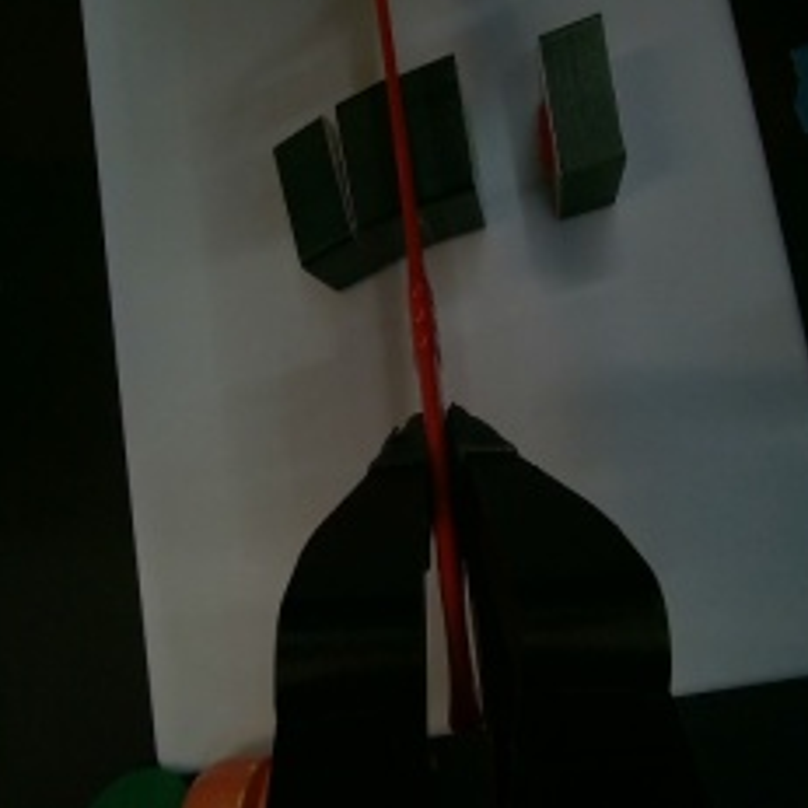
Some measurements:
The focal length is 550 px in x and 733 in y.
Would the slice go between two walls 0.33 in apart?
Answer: No.
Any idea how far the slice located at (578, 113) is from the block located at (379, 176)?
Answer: 2.6 in.
